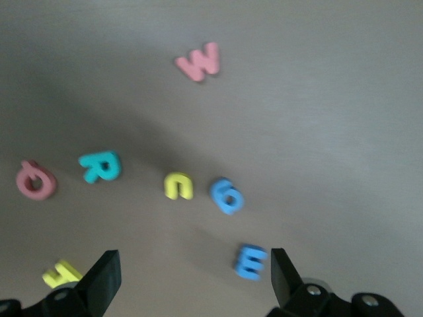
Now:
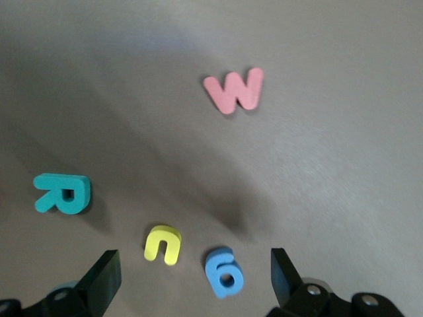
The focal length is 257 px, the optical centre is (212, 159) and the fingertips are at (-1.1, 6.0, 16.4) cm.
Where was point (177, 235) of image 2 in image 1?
[187, 177]
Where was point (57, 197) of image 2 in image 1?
[98, 169]
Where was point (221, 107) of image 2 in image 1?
[192, 77]
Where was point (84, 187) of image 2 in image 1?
[115, 159]
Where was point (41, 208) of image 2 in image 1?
[89, 179]
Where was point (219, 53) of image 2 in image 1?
[181, 38]
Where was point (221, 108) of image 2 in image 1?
[193, 77]
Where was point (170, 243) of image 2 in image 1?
[183, 183]
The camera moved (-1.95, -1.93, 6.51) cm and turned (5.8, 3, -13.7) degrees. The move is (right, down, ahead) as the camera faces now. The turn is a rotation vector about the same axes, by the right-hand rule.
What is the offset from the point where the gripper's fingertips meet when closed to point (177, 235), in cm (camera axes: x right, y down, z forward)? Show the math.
In image 1: (187, 177)
Lens distortion: small
Corrected for the turn = (187, 177) rotated by (-5.8, -3, 13.7) degrees = (166, 195)
Disparity in y = 195 - 235 = -40 px
Pixels from centre = 195 - 159 = 36 px
Depth = (focal length * move down - pixels from centre * move ahead) / disparity = (257 * (-1.93) - 36 * 6.51) / (-40) = (-496.01 - 234.36) / (-40) = -730.37 / (-40) = 18.3 cm
Right of the camera = (x - centre x) * depth / focal length = (177 - 212) * 18.3 / 257 = -2.5 cm
Down from the camera = (y - centre y) * depth / focal length = (235 - 159) * 18.3 / 257 = 5.4 cm
From the fingertips = (right, down, depth) - fingertips = (-2.5, 5.4, 18.3) - (-1.1, 6.0, 16.4) = (-1.4, -0.6, 1.9) cm
Between the fingers? no
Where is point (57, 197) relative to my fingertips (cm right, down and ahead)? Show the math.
In image 1: (98, 169)
Lens distortion: small
Corrected for the turn = (98, 169) rotated by (-5.8, -3, 13.7) degrees = (79, 166)
Disparity in y = 166 - 197 = -31 px
Pixels from centre = 166 - 159 = 7 px
Depth = (focal length * move down - pixels from centre * move ahead) / disparity = (257 * (-1.93) - 7 * 6.51) / (-31) = (-496.01 - 45.57) / (-31) = -541.58 / (-31) = 17.5 cm
Right of the camera = (x - centre x) * depth / focal length = (57 - 212) * 17.5 / 257 = -10.6 cm
Down from the camera = (y - centre y) * depth / focal length = (197 - 159) * 17.5 / 257 = 2.6 cm
From the fingertips = (right, down, depth) - fingertips = (-10.6, 2.6, 17.5) - (-1.1, 6.0, 16.4) = (-9.5, -3.4, 1.1) cm
Between the fingers? no
